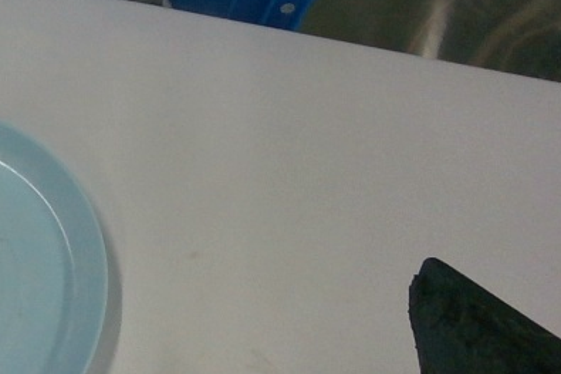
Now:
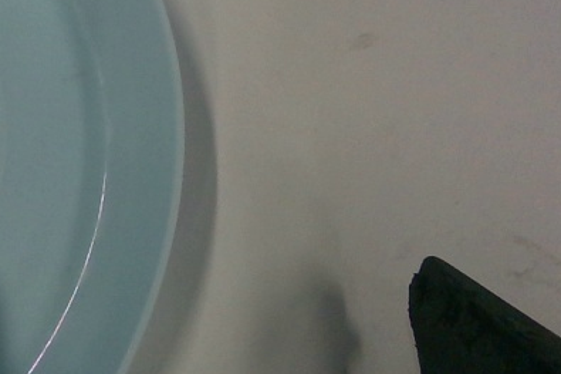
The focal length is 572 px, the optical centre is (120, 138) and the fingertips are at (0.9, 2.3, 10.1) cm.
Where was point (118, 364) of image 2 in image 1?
out of view
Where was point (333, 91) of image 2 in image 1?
[177, 277]
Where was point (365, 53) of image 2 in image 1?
[193, 260]
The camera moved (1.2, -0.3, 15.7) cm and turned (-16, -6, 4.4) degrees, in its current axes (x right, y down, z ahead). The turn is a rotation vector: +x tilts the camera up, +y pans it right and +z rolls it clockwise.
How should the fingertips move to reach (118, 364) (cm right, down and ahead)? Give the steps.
In image 1: out of view, so can't triangulate
Depth by eye: about 10.0 cm
Right of the camera = (x - centre x) * depth / focal length = (118 - 120) * 10.0 / 572 = 0.0 cm
Down from the camera = (y - centre y) * depth / focal length = (364 - 138) * 10.0 / 572 = 4.0 cm
From the fingertips = (right, down, depth) - fingertips = (0.0, 4.0, 10.0) - (0.9, 2.3, 10.1) = (-0.9, 1.7, -0.1) cm
Between the fingers? maybe
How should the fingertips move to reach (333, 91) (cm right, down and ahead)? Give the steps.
In image 1: (177, 277)
Lens distortion: small
Without the rotation = (177, 277) rotated by (16, 6, -4.4) degrees = (241, 109)
Shift in x = 241 - 333 = -92 px
Pixels from centre = 241 - 120 = 121 px
Depth = (focal length * move right - pixels from centre * move ahead) / shift = (572 * 1.2 - 121 * 15.7) / (-92) = (686.4 - 1899.7) / (-92) = -1213.3 / (-92) = 13.2 cm
Right of the camera = (x - centre x) * depth / focal length = (333 - 120) * 13.2 / 572 = 4.9 cm
Down from the camera = (y - centre y) * depth / focal length = (91 - 138) * 13.2 / 572 = -1.1 cm
From the fingertips = (right, down, depth) - fingertips = (4.9, -1.1, 13.2) - (0.9, 2.3, 10.1) = (4.0, -3.4, 3.1) cm
Between the fingers? no
